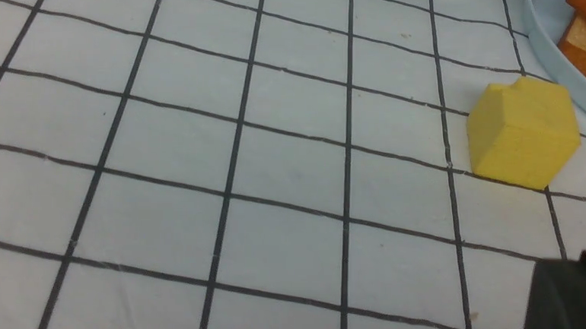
> Determine the physical width of the yellow block. (Unit: mm)
53
> How far does the camera sit from the yellow block? (Unit: mm)
296
